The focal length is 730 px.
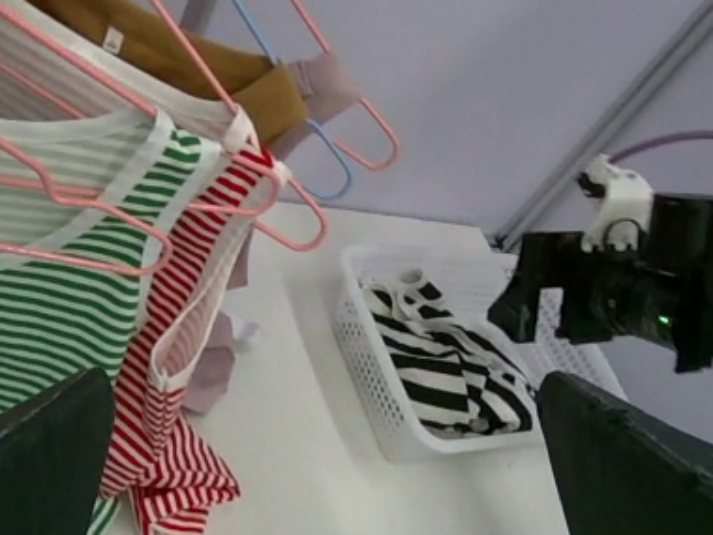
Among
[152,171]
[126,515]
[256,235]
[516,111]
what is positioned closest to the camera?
[152,171]

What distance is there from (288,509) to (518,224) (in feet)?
2.301

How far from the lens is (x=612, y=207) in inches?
24.14

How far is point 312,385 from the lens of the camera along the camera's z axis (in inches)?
31.97

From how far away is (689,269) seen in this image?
1.788ft

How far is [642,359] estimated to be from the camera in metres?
1.031

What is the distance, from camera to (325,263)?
96.2 centimetres

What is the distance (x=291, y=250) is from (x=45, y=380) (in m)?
0.509

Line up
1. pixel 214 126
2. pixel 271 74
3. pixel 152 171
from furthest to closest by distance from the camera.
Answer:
pixel 271 74
pixel 214 126
pixel 152 171

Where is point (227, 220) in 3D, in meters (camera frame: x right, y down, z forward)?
(-0.079, -0.029, 0.449)

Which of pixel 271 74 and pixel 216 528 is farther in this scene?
pixel 216 528

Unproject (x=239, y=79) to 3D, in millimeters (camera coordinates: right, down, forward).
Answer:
(-80, -128, 502)

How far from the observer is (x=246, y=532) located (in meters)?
0.656

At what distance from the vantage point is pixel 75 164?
37.7cm

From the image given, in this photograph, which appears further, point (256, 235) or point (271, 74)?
point (256, 235)

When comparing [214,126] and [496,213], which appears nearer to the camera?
[214,126]

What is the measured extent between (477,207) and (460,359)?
1.267 ft

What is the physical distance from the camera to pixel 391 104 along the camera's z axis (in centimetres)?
93.8

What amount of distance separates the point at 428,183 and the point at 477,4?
29.8cm

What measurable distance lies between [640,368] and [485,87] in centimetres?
44.9

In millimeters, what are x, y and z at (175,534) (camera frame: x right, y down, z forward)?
(-153, 226, 607)

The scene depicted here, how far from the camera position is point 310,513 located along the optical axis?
2.303ft

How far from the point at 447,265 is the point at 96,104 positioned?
571 millimetres
